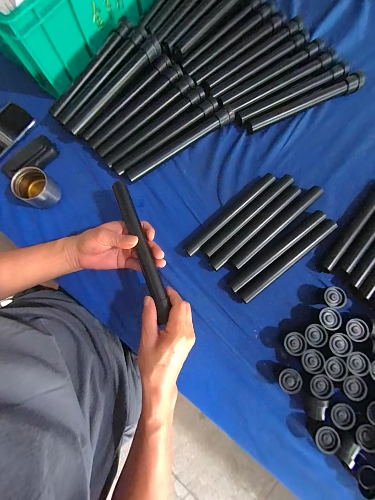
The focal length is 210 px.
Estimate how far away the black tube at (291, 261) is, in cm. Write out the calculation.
Endpoints: (241, 299), (333, 221)
Actual size: about 22.2 cm
Apparent size = sqrt((333 - 241)^2 + (299 - 221)^2) = 121 px
Depth = focal length * actual size / apparent size = 210 * 22.2 / 121 = 38.5 cm
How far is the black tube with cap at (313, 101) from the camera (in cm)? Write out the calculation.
Endpoints: (250, 130), (365, 77)
Actual size: about 26.0 cm
Apparent size = sqrt((365 - 250)^2 + (130 - 77)^2) = 127 px
Depth = focal length * actual size / apparent size = 210 * 26.0 / 127 = 43.0 cm
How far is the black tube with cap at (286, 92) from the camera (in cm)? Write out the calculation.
Endpoints: (239, 116), (346, 65)
Actual size: about 24.4 cm
Apparent size = sqrt((346 - 239)^2 + (116 - 65)^2) = 119 px
Depth = focal length * actual size / apparent size = 210 * 24.4 / 119 = 43.1 cm
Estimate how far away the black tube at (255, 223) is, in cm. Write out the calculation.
Endpoints: (211, 266), (296, 186)
Actual size: about 22.1 cm
Apparent size = sqrt((296 - 211)^2 + (266 - 186)^2) = 117 px
Depth = focal length * actual size / apparent size = 210 * 22.1 / 117 = 39.7 cm
